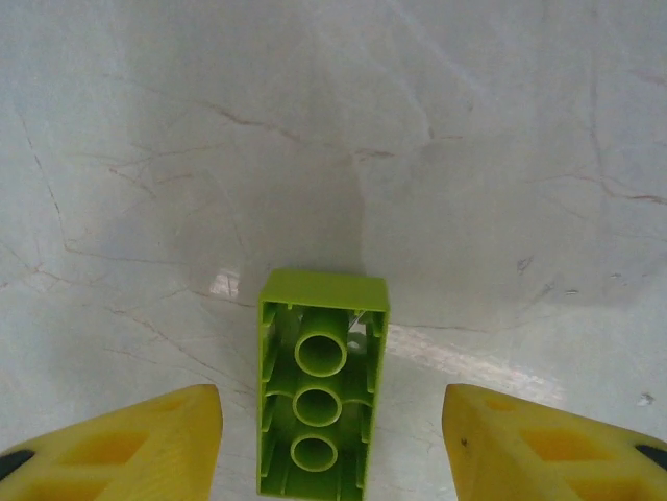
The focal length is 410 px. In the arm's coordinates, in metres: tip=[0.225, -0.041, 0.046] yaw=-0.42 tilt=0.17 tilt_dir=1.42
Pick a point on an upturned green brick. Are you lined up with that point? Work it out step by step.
Upturned green brick: at (320, 403)
Going straight down, the gripper lands at: (333, 373)
Offset right in the image ≈ -0.004 m
Offset up in the image ≈ -0.013 m
Image right, in the arm's axes = (cos(yaw), sin(yaw)) = (cos(-0.42), sin(-0.42)) = (0.913, -0.408)
Image up, in the arm's axes = (-sin(yaw), cos(yaw)) = (0.408, 0.913)
Move = offset right × image right + offset up × image up = -0.004 × (0.913, -0.408) + (-0.013) × (0.408, 0.913) = (-0.009, -0.010) m
Target = tip + move = (0.225, -0.041) + (-0.009, -0.010) = (0.216, -0.051) m
Length of the move = √((-0.009)² + (-0.010)²) = 0.013 m
Lined up (within 0.02 m)? 0.013 < 0.02, so yes
